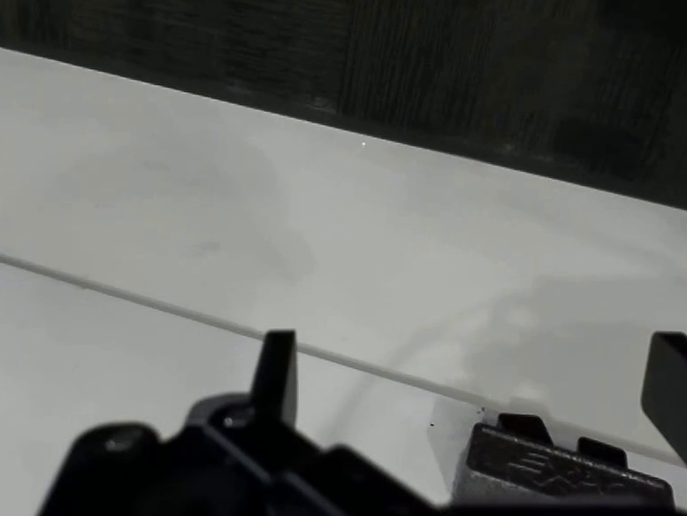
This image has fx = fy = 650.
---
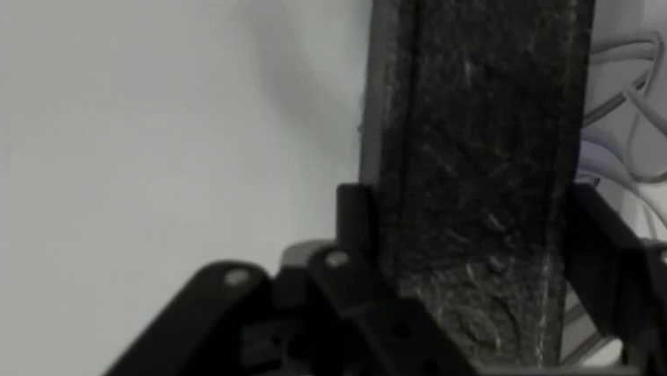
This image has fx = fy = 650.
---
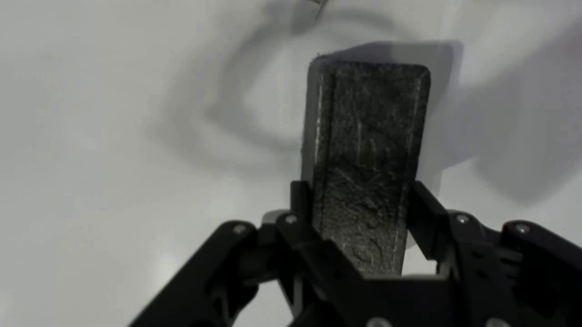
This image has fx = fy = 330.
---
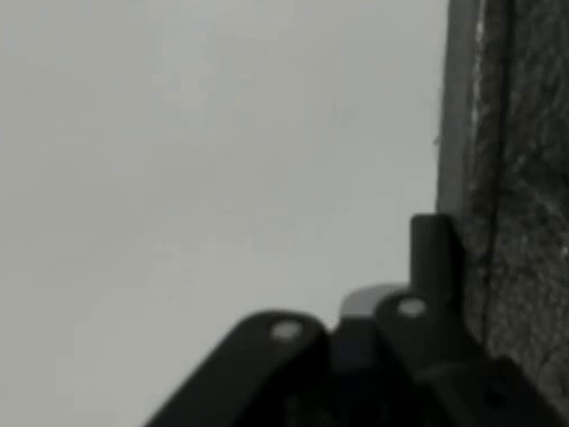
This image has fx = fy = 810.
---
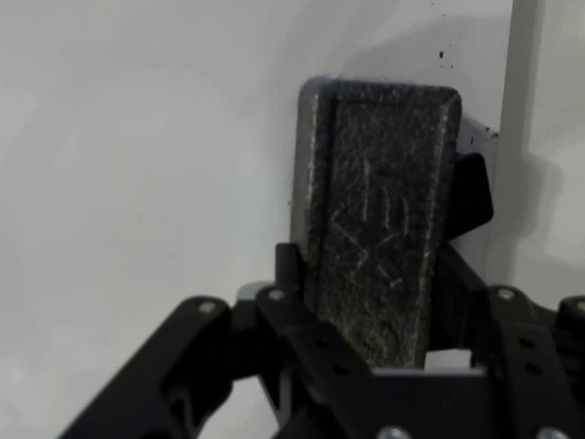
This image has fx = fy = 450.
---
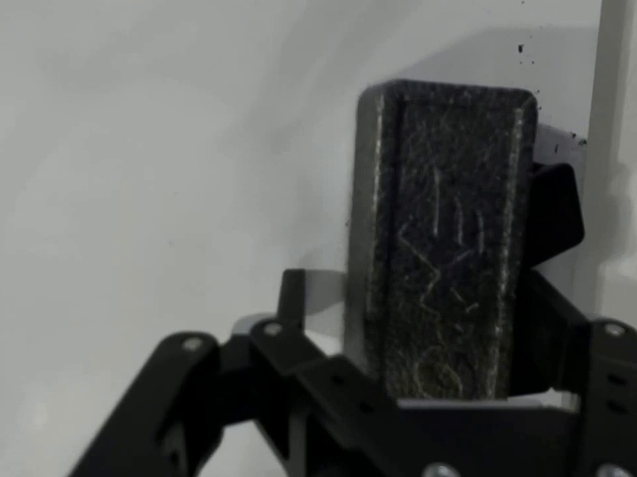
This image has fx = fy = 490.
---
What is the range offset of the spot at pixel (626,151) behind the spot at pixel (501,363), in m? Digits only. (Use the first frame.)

0.7

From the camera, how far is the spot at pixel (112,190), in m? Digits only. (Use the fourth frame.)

0.4

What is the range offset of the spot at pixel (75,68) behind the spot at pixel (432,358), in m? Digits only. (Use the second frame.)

0.1

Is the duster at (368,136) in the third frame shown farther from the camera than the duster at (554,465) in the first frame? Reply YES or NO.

NO

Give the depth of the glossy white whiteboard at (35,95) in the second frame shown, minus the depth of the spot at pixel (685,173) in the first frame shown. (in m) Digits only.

-1.0

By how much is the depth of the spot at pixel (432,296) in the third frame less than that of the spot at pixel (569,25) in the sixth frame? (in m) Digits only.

0.1

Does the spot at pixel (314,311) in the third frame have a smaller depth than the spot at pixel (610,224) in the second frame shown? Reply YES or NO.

YES

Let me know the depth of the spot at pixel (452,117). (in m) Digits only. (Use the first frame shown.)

1.3

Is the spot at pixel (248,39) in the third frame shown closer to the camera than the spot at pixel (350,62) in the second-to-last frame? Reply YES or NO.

YES

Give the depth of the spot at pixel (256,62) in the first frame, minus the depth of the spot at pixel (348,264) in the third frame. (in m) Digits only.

1.3

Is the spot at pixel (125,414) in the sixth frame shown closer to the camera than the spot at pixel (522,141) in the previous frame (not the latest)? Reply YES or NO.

YES

